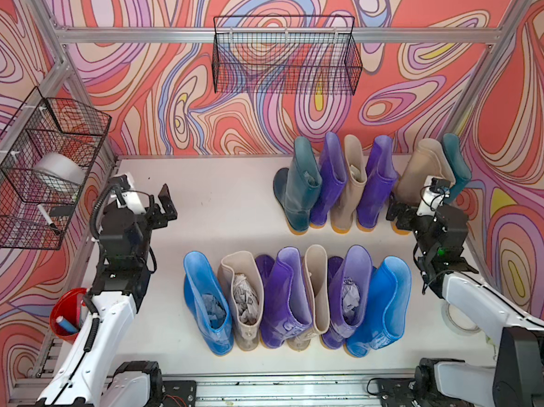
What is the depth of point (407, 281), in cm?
64.8
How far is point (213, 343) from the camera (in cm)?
76.2
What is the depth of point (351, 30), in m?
0.89
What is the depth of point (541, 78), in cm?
80.3
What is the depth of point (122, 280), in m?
0.58
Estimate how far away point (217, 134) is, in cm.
119.4
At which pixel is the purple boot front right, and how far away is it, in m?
(349, 277), 0.754 m
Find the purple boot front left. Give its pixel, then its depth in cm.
(284, 281), 69.0 cm
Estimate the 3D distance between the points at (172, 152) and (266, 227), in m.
0.46
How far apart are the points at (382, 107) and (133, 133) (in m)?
0.85
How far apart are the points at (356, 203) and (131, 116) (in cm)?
77.1
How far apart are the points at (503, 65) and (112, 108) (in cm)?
115.8
